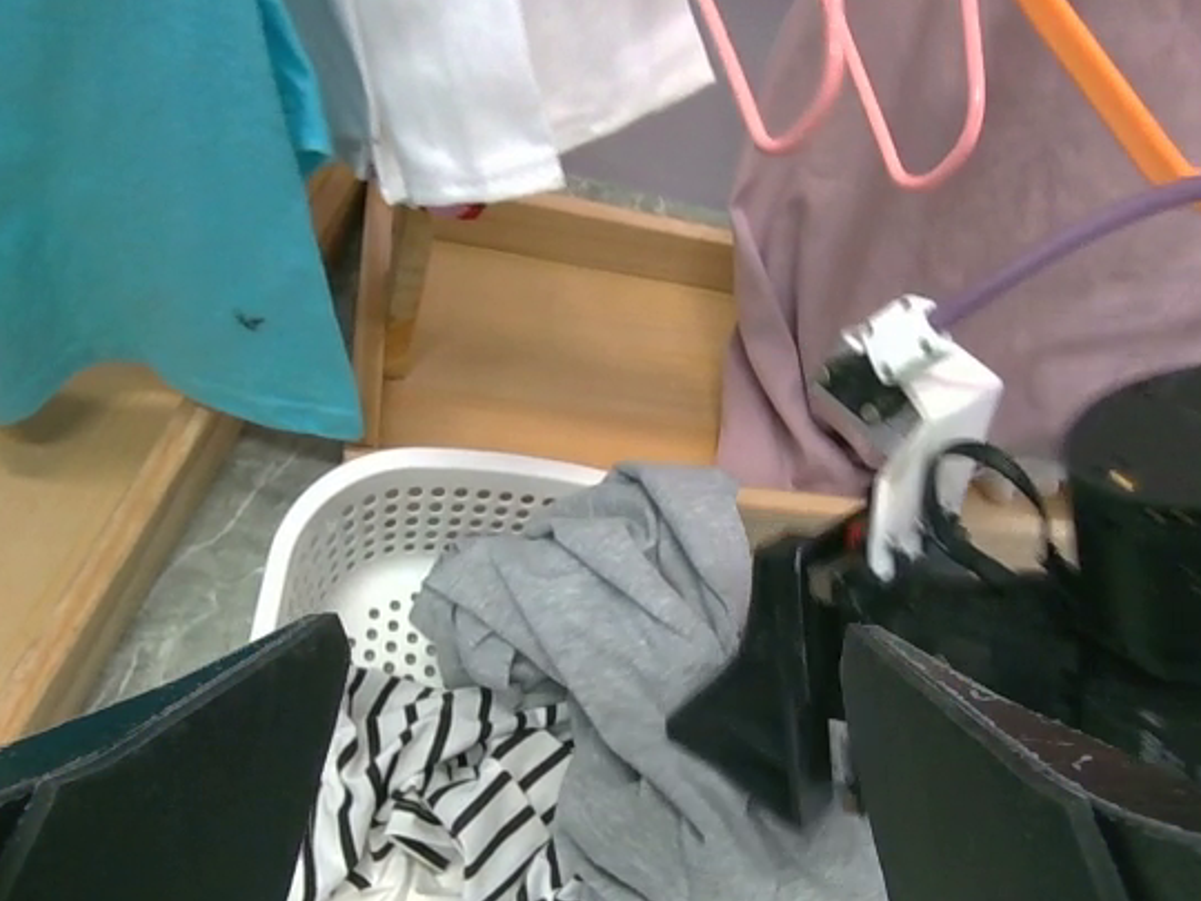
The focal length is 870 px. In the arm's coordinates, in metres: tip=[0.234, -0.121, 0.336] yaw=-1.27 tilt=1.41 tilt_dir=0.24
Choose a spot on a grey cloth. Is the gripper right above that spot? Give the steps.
Grey cloth: at (612, 608)
Going straight down, the gripper lands at: (384, 879)
Error right in the image ≈ 0.068 m
Error up in the image ≈ 0.100 m
Image right, in the arm's axes = (cos(yaw), sin(yaw)) = (cos(-1.27), sin(-1.27)) = (0.296, -0.955)
Image up, in the arm's axes = (-sin(yaw), cos(yaw)) = (0.955, 0.296)
Move = error right · image right + error up · image up = 0.068 · (0.296, -0.955) + 0.100 · (0.955, 0.296) = (0.116, -0.035) m
New position = tip + move = (0.234, -0.121) + (0.116, -0.035) = (0.350, -0.156) m
Length of the move = √(0.116² + (-0.035)²) = 0.121 m
Lined up (within 0.02 m)? 0.121 ≥ 0.02, so no
